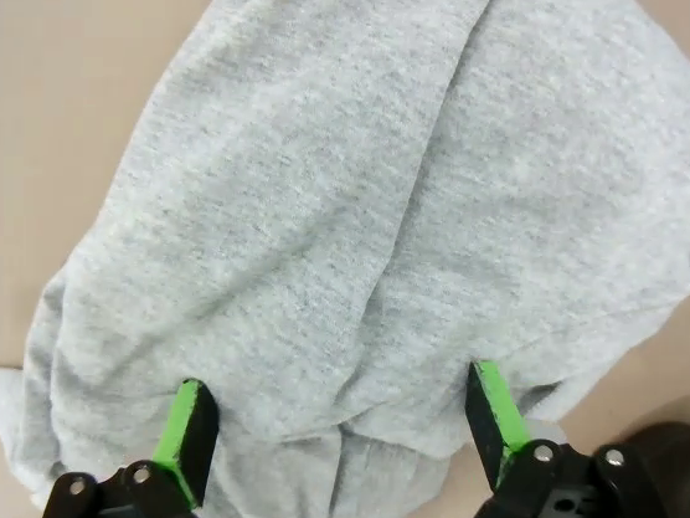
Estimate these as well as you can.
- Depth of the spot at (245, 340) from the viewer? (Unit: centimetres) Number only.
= 12.5
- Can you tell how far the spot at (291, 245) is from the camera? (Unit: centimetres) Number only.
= 11.3
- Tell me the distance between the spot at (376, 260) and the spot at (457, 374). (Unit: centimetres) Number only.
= 5.0
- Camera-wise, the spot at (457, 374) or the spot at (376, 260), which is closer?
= spot at (376, 260)
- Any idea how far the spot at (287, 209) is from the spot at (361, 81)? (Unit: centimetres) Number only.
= 3.6
